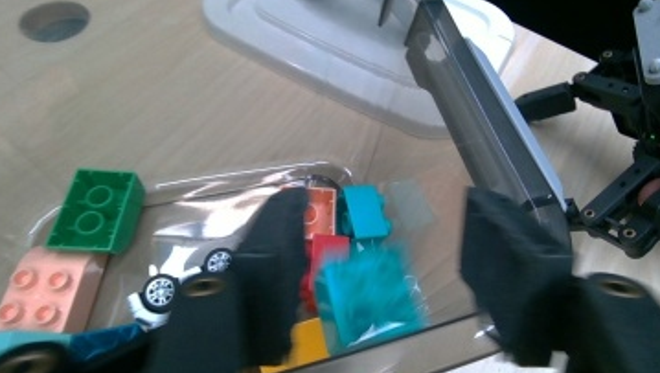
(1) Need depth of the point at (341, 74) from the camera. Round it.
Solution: I'd estimate 0.31 metres.
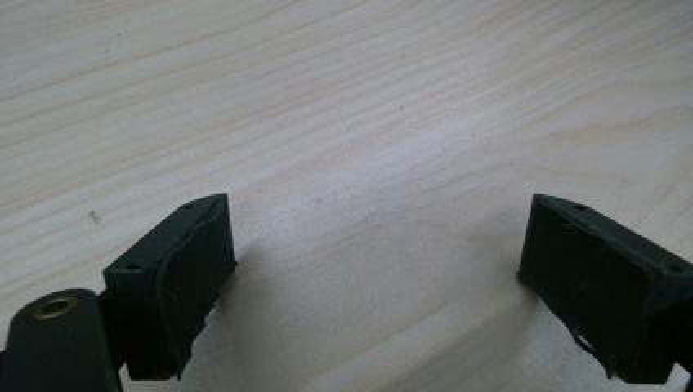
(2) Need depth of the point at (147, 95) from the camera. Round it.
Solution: I'd estimate 0.14 metres.
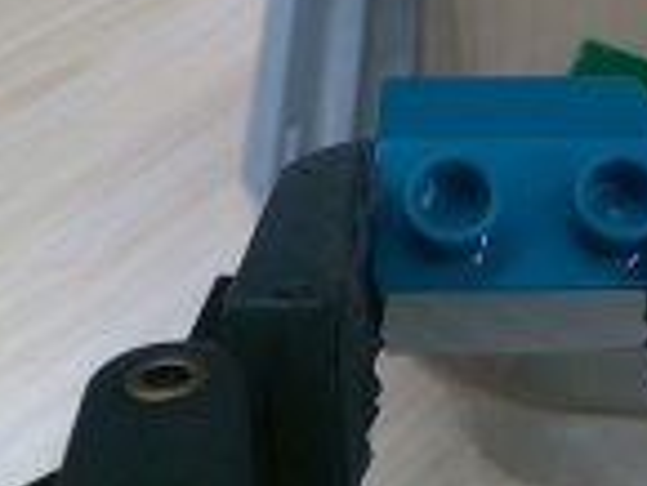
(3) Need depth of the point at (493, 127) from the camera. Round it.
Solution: I'd estimate 0.10 metres.
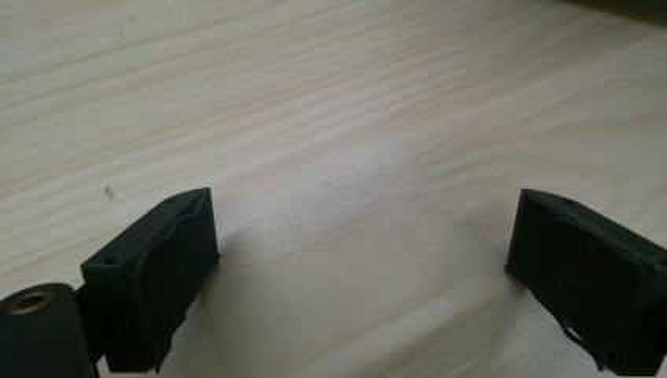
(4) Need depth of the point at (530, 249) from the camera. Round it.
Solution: I'd estimate 0.08 metres.
